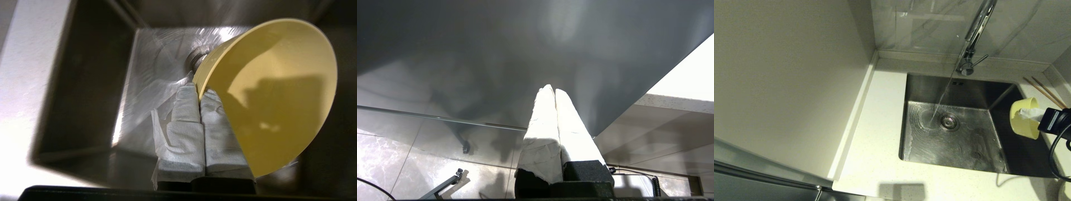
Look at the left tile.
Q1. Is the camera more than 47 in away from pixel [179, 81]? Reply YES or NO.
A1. NO

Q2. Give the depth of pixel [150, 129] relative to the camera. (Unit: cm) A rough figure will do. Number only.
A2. 49

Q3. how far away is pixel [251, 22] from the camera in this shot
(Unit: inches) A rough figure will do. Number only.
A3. 17

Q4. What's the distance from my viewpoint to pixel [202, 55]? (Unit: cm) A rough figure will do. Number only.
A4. 50

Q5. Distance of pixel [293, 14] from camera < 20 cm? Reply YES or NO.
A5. NO

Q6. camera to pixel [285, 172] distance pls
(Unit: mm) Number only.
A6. 385

